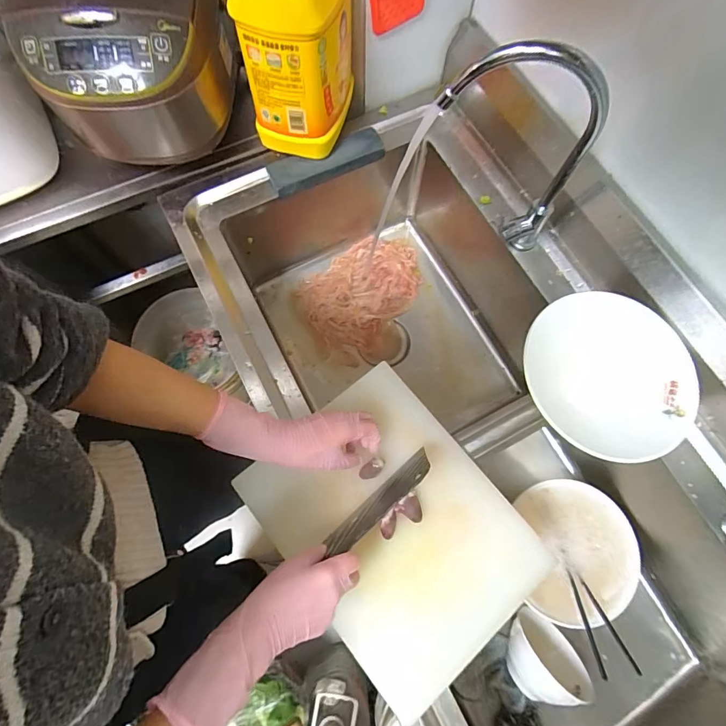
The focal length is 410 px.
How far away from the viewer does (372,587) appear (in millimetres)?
517

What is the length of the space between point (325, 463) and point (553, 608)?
52.1cm

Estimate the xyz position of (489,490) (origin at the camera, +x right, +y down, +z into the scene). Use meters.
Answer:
(0.167, 0.169, 0.547)

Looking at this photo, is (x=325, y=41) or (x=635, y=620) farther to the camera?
(x=635, y=620)

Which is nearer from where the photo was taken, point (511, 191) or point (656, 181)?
point (656, 181)

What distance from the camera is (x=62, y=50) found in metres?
0.506

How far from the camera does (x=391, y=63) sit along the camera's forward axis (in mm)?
734

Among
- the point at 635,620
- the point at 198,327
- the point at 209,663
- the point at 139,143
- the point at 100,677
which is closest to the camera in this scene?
the point at 100,677

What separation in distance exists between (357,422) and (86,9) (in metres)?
0.594

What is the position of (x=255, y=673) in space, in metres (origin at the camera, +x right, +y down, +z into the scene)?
(-0.091, 0.260, 0.347)

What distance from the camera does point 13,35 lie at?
1.717ft

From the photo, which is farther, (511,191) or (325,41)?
(511,191)

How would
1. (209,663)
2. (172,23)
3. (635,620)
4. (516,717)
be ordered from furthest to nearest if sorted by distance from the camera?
(635,620) > (516,717) > (172,23) > (209,663)

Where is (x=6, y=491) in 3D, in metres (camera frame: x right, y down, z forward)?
(-0.199, 0.071, 0.229)

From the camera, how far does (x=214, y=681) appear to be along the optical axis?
13.23 inches

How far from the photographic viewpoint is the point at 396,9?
654 millimetres

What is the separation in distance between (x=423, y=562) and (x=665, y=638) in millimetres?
580

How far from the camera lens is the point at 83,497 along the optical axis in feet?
0.870

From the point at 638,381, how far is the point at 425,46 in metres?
0.665

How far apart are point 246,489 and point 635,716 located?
0.749 metres

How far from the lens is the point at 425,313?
3.024 ft

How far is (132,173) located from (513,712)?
1.100m

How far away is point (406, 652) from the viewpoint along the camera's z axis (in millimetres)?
493
